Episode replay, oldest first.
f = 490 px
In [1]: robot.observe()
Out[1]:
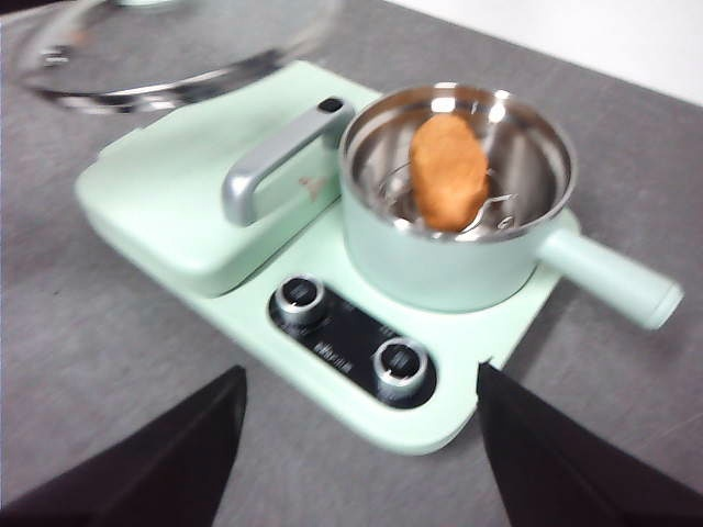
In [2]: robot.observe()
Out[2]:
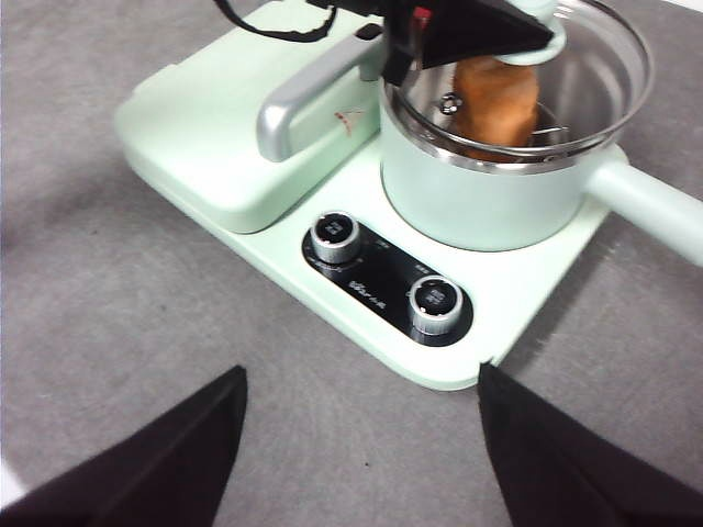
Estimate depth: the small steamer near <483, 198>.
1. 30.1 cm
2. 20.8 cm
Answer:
1. 30.1 cm
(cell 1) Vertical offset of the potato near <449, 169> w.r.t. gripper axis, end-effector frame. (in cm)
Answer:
up 0.9 cm
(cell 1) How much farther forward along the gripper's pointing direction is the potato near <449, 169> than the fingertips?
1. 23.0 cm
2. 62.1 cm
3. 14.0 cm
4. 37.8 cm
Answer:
1. 23.0 cm
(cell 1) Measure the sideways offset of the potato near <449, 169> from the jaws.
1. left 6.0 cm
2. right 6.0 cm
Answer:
2. right 6.0 cm
